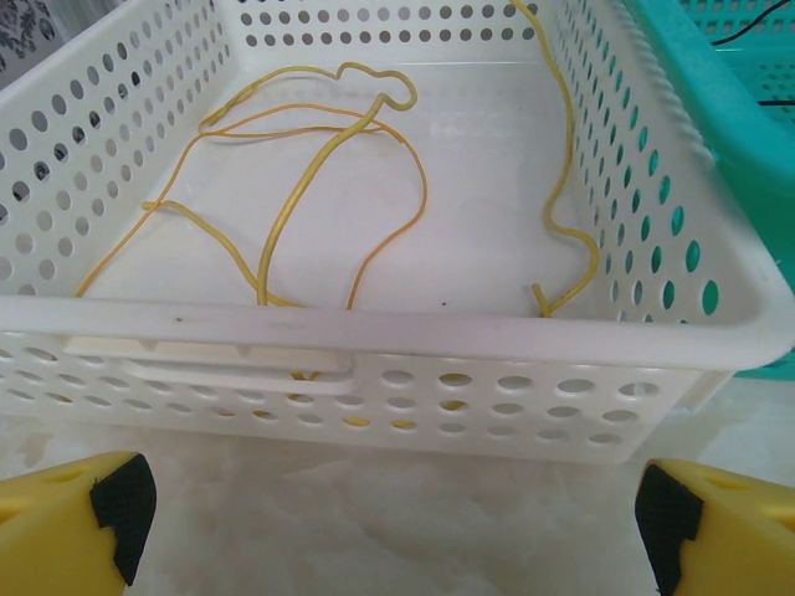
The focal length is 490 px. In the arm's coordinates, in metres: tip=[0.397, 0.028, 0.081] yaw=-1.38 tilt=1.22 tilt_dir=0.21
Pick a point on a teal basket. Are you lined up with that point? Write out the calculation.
Teal basket: pixel (722, 81)
Where the gripper would land, going straight down: (400, 579)
Gap right in the image ≈ 0.079 m
Gap up in the image ≈ 0.077 m
Image right, in the arm's axes = (cos(yaw), sin(yaw)) = (cos(-1.38), sin(-1.38)) = (0.190, -0.982)
Image up, in the arm's axes = (-sin(yaw), cos(yaw)) = (0.982, 0.190)
Move = gap right × image right + gap up × image up = 0.079 × (0.190, -0.982) + 0.077 × (0.982, 0.190) = (0.091, -0.063) m
New position = tip + move = (0.397, 0.028) + (0.091, -0.063) = (0.488, -0.035) m
Length of the move = √(0.091² + (-0.063)²) = 0.111 m
Lined up (within 0.02 m)? 0.111 ≥ 0.02, so no
